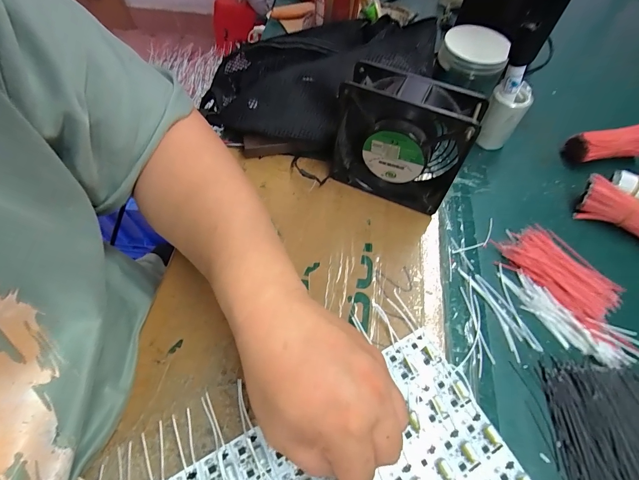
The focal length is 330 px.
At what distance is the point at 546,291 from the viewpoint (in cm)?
30.9

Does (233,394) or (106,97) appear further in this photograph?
(233,394)

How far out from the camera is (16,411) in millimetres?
199

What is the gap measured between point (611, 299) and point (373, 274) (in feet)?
0.701

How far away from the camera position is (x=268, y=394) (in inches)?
7.25

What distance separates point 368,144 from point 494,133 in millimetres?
178

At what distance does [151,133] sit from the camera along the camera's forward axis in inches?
10.51

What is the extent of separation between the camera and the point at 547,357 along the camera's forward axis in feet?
0.932

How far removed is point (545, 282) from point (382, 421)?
0.225 metres

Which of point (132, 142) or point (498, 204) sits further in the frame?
point (498, 204)

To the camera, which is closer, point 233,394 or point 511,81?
point 233,394

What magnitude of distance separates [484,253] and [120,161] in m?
0.338

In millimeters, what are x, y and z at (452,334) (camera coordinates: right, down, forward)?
(119, 84, 297)

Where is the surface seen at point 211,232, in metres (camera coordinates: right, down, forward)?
(-0.076, -0.005, 0.236)

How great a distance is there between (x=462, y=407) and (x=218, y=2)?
131.5 centimetres

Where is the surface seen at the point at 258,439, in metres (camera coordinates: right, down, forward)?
(-0.045, 0.148, 0.248)

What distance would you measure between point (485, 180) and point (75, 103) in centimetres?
38.8

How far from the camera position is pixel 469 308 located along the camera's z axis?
12.16 inches

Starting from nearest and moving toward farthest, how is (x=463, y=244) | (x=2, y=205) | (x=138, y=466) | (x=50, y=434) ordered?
(x=2, y=205)
(x=50, y=434)
(x=138, y=466)
(x=463, y=244)

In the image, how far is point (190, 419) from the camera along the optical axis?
25.3cm

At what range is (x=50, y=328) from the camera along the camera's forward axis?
0.206 metres

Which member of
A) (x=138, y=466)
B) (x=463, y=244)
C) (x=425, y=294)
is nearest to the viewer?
(x=138, y=466)

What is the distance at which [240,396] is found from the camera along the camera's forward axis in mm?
264
